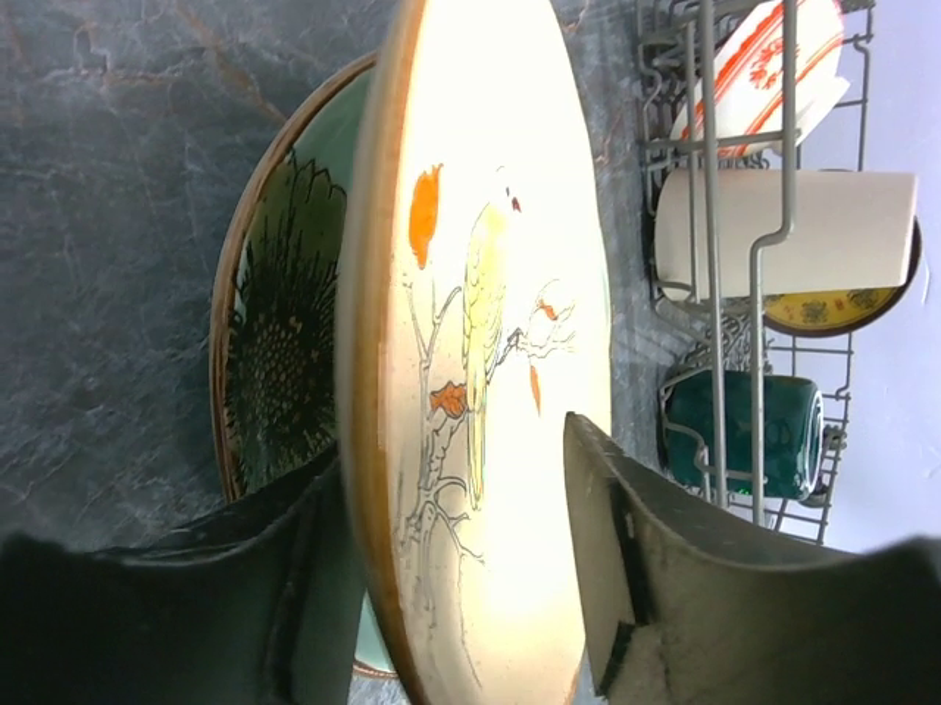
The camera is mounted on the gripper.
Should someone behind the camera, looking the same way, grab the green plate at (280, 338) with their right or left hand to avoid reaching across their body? left
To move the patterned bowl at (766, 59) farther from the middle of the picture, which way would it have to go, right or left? right
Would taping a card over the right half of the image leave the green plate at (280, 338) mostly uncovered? yes
